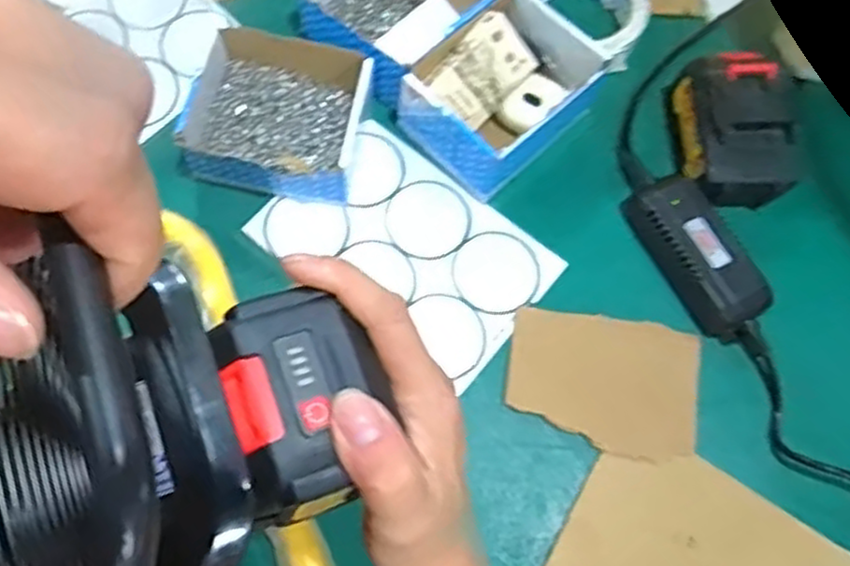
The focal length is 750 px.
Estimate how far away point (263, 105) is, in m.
0.567
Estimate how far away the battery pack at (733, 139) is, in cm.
58.7
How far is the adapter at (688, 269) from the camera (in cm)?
57.4
